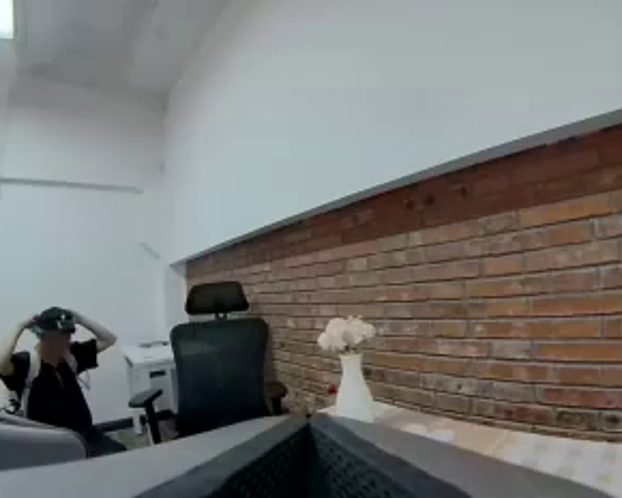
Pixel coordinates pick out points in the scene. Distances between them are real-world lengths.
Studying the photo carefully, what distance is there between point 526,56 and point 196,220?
80.22 inches

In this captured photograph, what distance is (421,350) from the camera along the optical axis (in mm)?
1006

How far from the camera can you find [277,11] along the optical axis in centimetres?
145.0

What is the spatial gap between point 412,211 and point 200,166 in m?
1.605

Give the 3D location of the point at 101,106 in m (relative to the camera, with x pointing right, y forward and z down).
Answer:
(-1.978, 2.635, -1.364)

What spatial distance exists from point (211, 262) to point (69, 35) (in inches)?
89.16

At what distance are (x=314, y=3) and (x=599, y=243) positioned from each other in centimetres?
138.6

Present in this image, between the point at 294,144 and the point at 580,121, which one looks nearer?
the point at 580,121

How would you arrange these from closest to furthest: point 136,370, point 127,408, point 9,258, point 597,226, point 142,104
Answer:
1. point 597,226
2. point 136,370
3. point 9,258
4. point 127,408
5. point 142,104

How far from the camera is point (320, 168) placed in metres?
1.190

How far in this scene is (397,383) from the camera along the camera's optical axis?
107.1cm

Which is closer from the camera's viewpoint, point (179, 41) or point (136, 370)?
point (136, 370)

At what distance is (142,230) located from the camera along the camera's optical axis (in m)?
2.715

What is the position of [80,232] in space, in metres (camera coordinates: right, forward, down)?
(-1.938, 2.395, -0.144)

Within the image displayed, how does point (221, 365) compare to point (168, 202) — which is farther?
point (168, 202)

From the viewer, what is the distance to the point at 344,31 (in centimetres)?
109.0

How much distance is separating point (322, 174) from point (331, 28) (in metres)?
0.594

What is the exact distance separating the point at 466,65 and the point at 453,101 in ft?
0.344

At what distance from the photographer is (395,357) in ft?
3.552

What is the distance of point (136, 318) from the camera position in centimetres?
255.3

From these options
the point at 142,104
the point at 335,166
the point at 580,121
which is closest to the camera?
the point at 580,121

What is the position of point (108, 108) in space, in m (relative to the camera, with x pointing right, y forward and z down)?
(-1.926, 2.670, -1.349)

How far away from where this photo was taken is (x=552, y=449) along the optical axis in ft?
1.660
